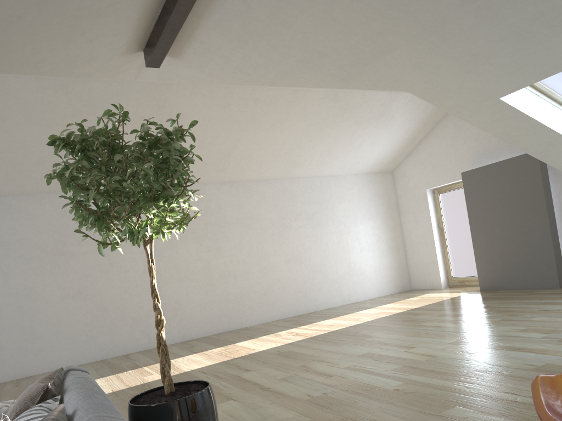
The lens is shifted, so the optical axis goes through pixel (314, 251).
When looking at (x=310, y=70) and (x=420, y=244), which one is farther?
(x=420, y=244)

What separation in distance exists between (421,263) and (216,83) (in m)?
6.54

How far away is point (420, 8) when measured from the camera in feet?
13.4

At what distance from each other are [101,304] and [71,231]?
1.28 meters

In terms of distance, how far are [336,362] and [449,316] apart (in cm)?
238

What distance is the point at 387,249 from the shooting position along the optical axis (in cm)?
1101

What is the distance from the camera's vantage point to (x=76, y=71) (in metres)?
4.99

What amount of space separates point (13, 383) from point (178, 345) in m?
2.38

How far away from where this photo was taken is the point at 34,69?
176 inches

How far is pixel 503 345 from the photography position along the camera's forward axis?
4676 mm

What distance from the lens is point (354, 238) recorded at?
10.6 metres

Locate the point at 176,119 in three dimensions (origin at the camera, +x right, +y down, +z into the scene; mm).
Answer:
(-703, -670, 2476)

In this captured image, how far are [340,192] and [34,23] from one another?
288 inches

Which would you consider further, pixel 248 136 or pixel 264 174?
pixel 264 174

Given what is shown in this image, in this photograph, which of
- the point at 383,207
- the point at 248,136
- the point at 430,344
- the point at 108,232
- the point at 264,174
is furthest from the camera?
the point at 383,207

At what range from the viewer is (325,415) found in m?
3.45

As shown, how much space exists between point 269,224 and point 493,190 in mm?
4189

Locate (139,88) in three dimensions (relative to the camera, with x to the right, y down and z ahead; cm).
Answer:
(-228, -212, 635)

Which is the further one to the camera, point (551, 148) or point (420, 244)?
point (420, 244)

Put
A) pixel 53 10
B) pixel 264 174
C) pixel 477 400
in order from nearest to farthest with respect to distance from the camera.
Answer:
pixel 477 400 < pixel 53 10 < pixel 264 174

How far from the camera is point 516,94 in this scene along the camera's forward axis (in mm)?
5367

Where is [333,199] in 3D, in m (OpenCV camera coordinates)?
(0.41, -1.10, 10.39)

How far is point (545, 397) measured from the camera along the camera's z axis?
198cm
